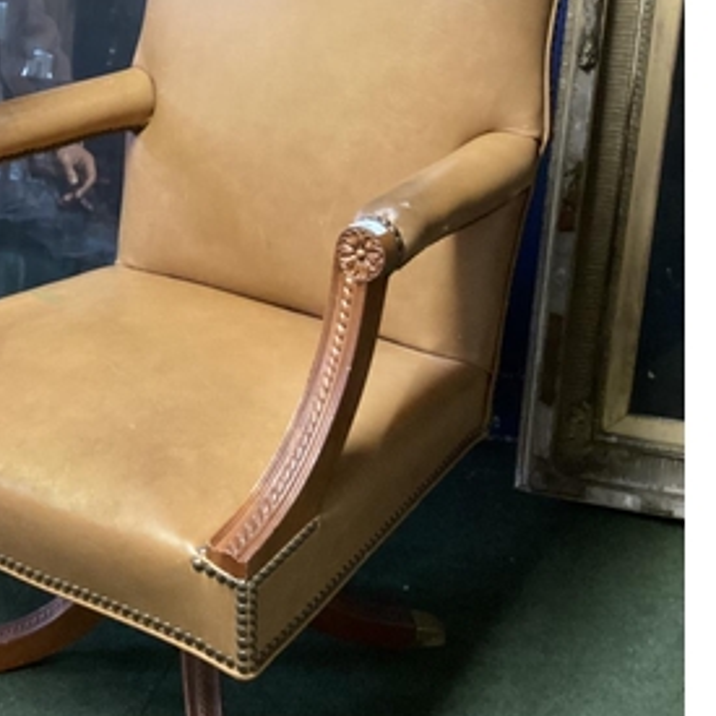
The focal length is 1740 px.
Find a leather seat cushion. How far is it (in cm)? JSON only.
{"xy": [141, 449], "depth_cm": 171.7}
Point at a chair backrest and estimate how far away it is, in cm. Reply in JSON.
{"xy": [350, 32], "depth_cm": 199.7}
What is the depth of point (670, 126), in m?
2.391
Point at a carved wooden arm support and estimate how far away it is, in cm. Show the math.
Location: (358, 331)
Edge pixels: (227, 571), (493, 134)
Size in the image = √((493 − 227)² + (571 − 134)²) = 512 px
True size ≈ 48.0 cm
Depth = focal length × true size ÷ size in the image = 1740 × 48.0 ÷ 512 = 163.1 cm
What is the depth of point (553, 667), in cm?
215.9
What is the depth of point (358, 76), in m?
1.993
